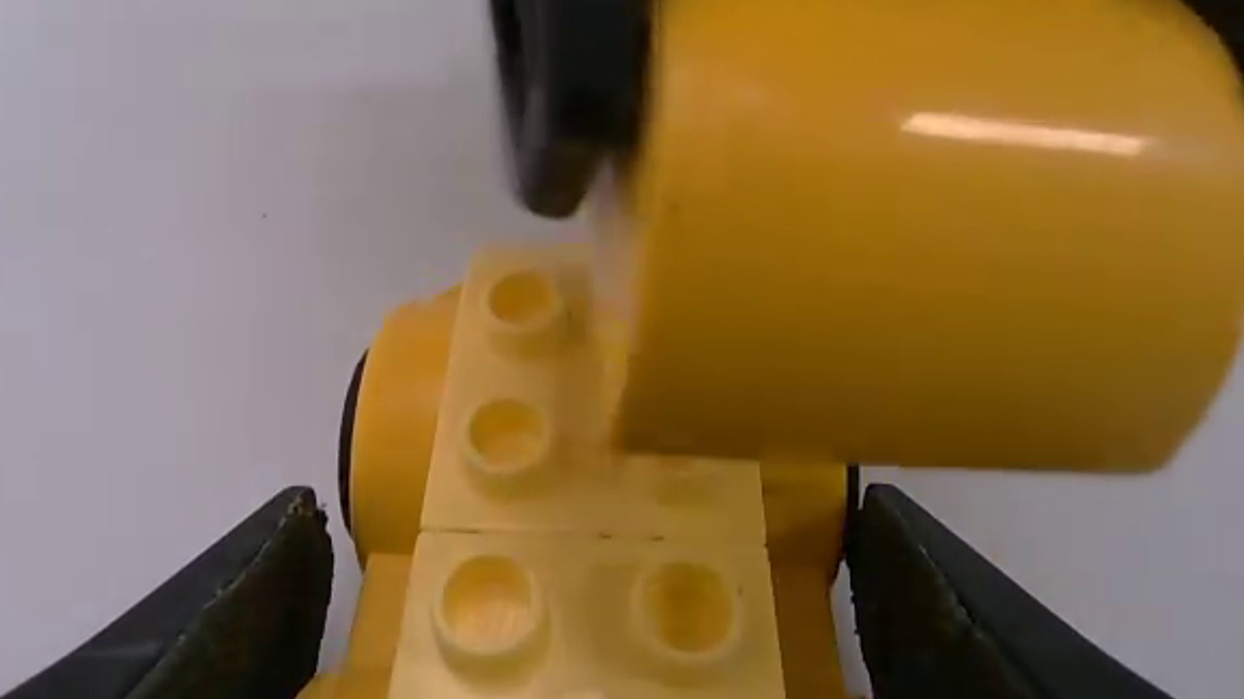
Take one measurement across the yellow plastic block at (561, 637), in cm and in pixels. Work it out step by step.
Actual size ≈ 2.9 cm
Endpoints: (403, 637), (775, 637)
Size in pixels = 775 − 403 = 372 px
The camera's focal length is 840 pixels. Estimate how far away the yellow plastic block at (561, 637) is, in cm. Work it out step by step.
Depth = focal length × actual size ÷ size in pixels = 840 × 2.9 ÷ 372 = 6.5 cm
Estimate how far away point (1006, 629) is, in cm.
6.0
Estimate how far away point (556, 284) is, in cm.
8.4
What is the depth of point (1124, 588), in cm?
10.9
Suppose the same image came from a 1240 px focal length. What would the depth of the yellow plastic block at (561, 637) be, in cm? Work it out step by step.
Depth = focal length × actual size ÷ size in pixels = 1240 × 2.9 ÷ 372 = 9.7 cm
